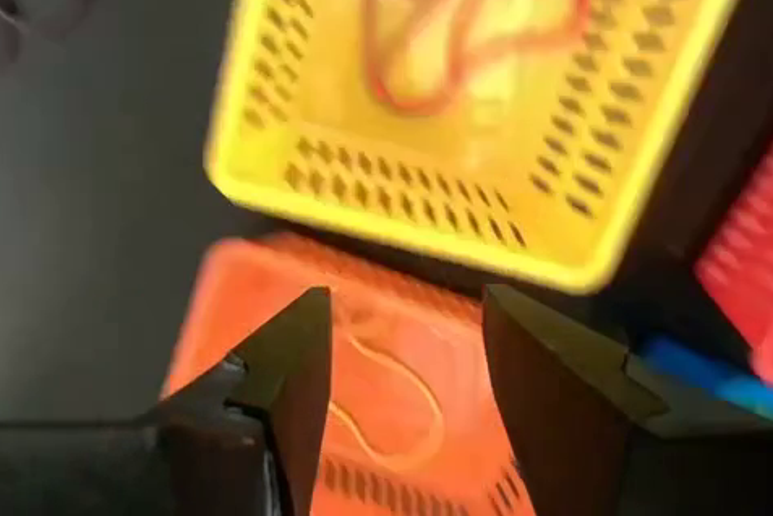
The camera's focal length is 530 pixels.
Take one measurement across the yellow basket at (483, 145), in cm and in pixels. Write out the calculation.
True size ≈ 11.7 cm
Edges: (232, 23), (681, 116)
Apparent size = √((681 − 232)² + (116 − 23)²) = 459 px
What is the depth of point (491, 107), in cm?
18.6
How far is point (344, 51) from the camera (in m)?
0.182
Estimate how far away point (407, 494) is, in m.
0.226
